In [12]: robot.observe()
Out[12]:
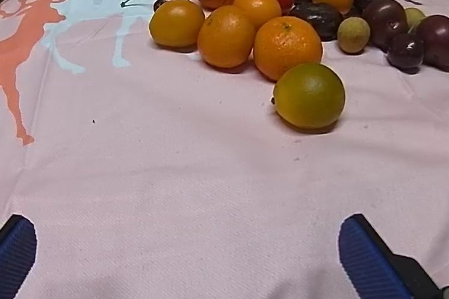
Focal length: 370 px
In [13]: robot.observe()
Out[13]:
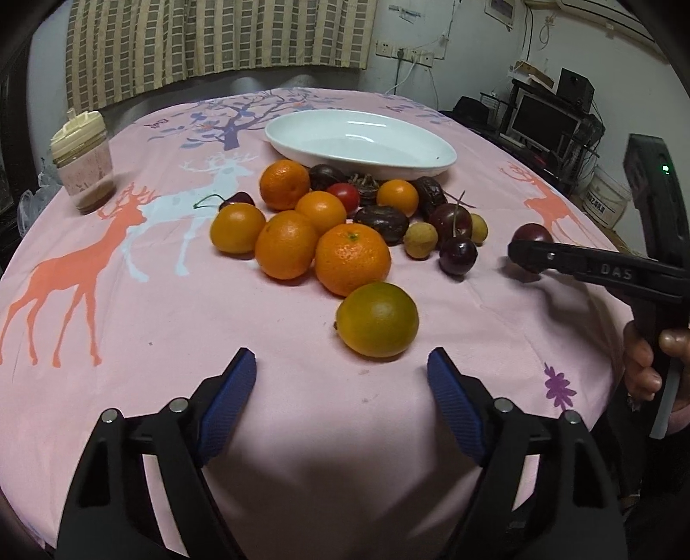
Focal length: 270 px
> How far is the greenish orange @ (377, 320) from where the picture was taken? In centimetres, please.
11.8 centimetres or so.
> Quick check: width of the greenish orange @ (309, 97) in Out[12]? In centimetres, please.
Best guess: 4.0 centimetres.
